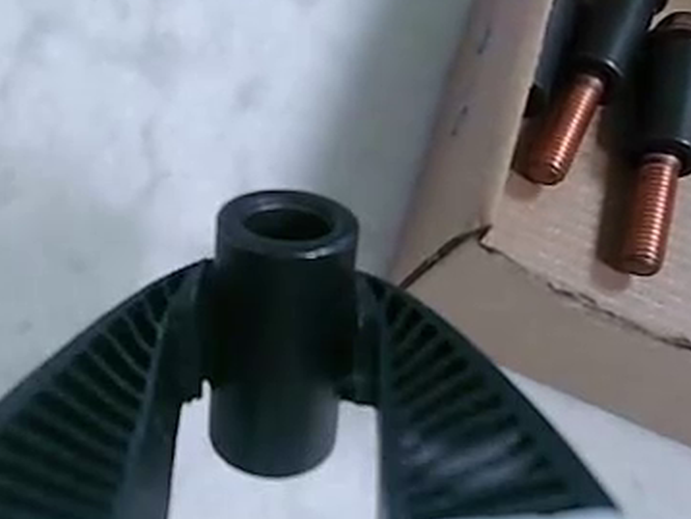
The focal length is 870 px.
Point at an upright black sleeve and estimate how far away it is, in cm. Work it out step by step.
Position in the image: (284, 325)
Edges: (280, 191), (280, 477)
Size in the image = 477 - 191 = 286 px
Real size ≈ 4.2 cm
Depth = focal length · real size / size in the image = 870 · 4.2 / 286 = 12.8 cm
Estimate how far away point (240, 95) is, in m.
0.21
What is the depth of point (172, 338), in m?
0.12
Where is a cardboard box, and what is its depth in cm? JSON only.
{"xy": [522, 16], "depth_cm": 18.0}
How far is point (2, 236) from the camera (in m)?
0.18
